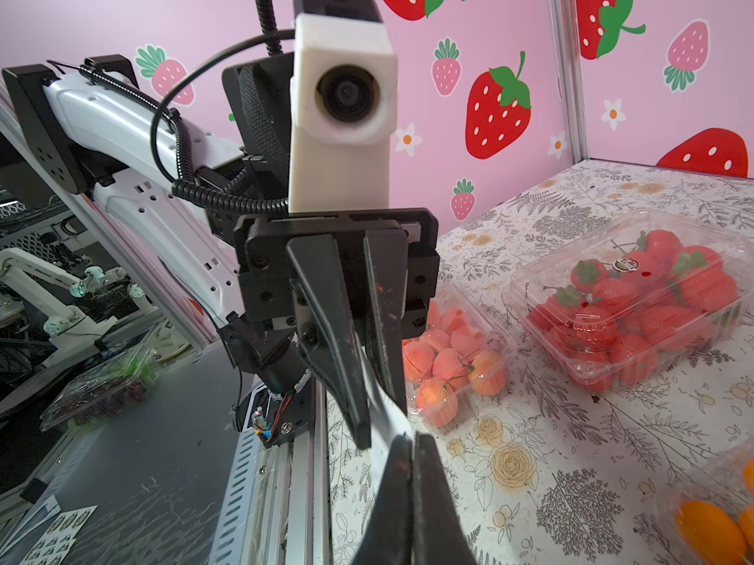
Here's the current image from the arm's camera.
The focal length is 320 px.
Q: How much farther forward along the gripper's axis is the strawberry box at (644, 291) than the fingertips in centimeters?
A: 20.9 centimetres.
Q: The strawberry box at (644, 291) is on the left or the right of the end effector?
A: Right.
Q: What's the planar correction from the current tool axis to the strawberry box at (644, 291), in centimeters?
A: Right by 22.5 centimetres, down by 6.1 centimetres.
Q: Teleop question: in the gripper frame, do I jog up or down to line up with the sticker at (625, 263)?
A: Down.
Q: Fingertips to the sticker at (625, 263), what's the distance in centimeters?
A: 31.5 centimetres.
